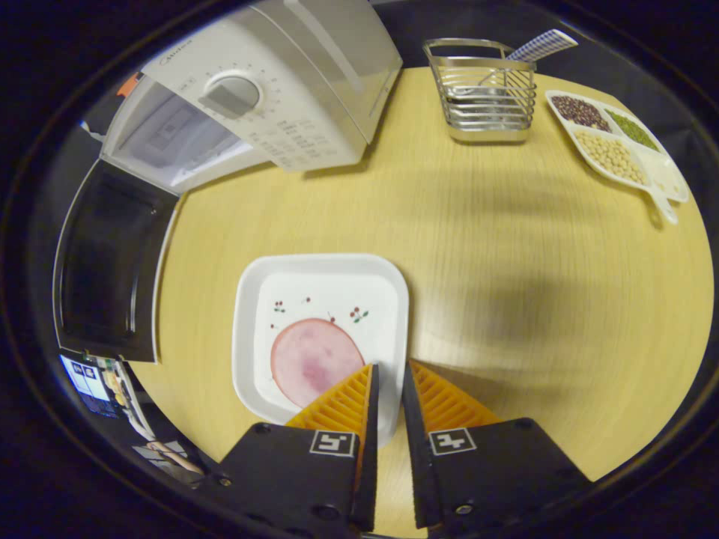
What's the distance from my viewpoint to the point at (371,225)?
7.4 in

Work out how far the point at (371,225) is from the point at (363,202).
1.0 in

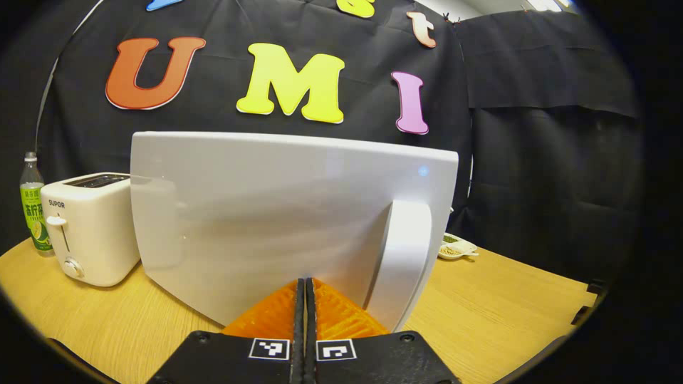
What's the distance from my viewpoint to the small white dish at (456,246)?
21.2 in

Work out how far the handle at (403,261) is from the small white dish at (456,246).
20.5 in

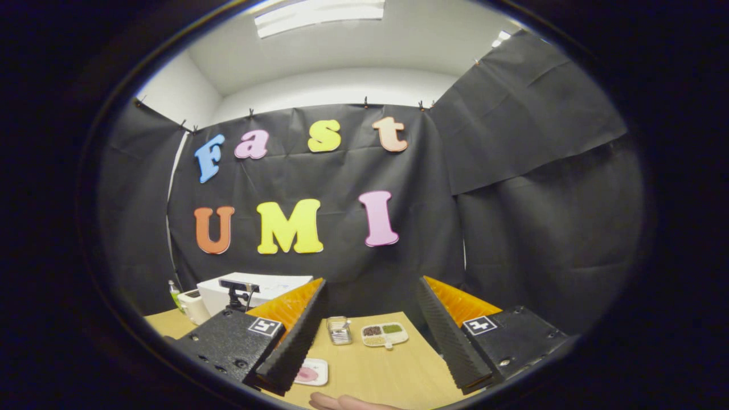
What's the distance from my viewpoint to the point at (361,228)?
35.4 in

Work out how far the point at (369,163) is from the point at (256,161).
25.9 in

